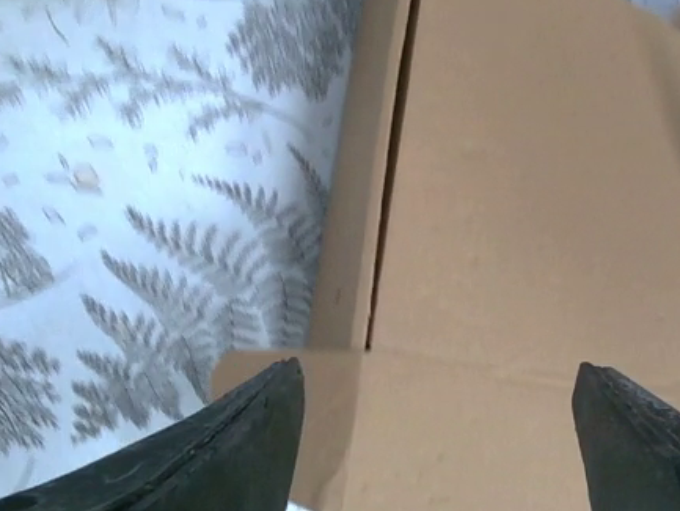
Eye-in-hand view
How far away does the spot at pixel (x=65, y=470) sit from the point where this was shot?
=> Close to 26.1 centimeters.
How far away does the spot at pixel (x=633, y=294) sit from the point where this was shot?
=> Close to 28.2 centimeters.
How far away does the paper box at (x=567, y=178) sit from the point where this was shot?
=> Close to 27.8 centimeters.
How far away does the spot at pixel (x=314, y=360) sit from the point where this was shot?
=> Close to 24.0 centimeters.
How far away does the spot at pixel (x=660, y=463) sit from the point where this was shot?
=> Close to 8.4 centimeters.
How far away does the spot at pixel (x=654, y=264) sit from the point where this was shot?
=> Close to 28.9 centimeters.
